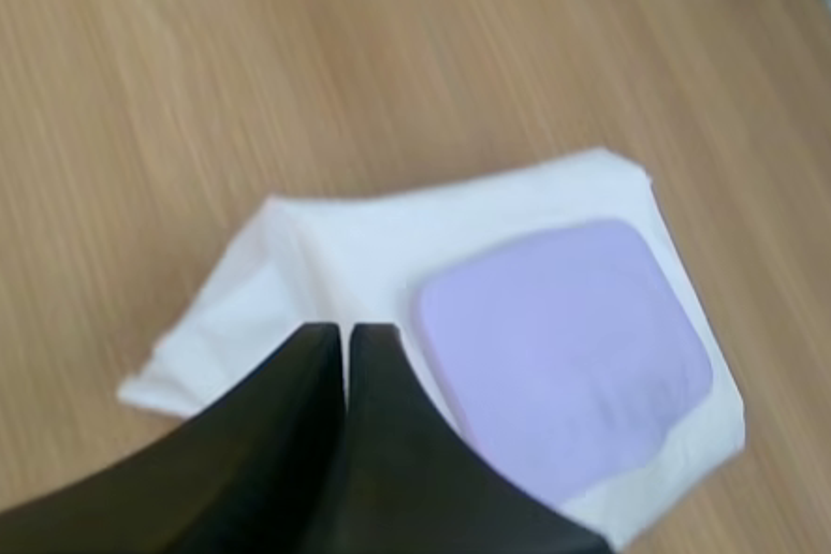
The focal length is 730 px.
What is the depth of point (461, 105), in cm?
34.6
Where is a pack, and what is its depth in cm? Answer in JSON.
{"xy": [315, 276], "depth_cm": 19.7}
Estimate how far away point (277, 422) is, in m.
0.086
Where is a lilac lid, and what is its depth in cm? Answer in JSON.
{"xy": [566, 349], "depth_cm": 20.8}
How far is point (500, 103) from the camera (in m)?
0.363
